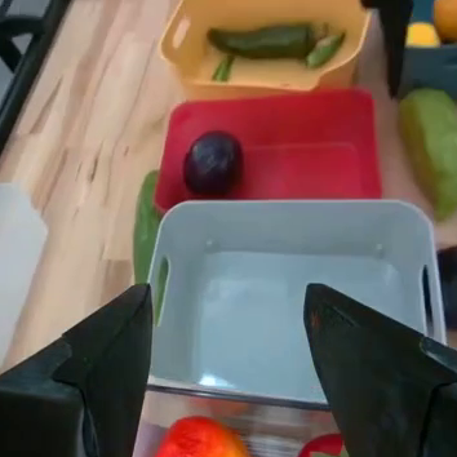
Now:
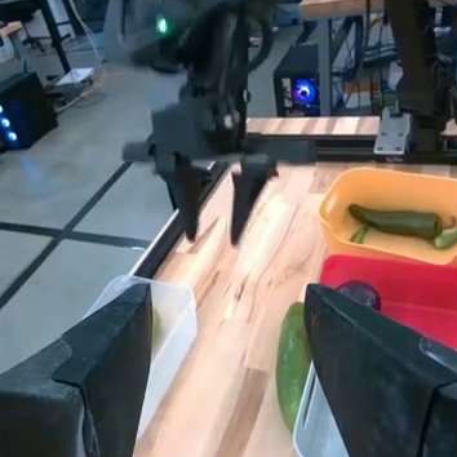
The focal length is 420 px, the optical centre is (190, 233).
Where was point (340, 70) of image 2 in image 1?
out of view
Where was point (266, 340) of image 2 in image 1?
[126, 223]
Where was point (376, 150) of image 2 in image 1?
out of view
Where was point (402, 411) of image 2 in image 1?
on the gripper
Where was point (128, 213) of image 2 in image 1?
hidden
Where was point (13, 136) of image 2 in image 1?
out of view
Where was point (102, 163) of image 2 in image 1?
out of view
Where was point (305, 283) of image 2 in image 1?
[166, 143]
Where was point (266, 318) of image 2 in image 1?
[125, 196]
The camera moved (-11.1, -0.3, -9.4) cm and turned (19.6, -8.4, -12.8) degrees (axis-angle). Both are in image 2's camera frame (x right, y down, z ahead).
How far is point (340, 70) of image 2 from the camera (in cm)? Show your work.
Match in image 1: out of view, so can't triangulate
Estimated depth ≈ 230.3 cm
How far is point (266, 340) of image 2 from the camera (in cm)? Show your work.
Match in image 1: (126, 223)
Lens distortion: small
Without the rotation = (126, 223) rotated by (-19.6, 8.4, 12.8) degrees = (174, 362)
Parallax in x = 174 - 266 = -92 px
Pixels from centre = 174 - 190 = -16 px
Depth = (focal length × move right - pixels from centre × move ahead) / parallax = (420 × (-11.1) - (-16) × (-9.4)) / (-92) = (-4662 - 150.4) / (-92) = -4812.4 / (-92) = 52.3 cm
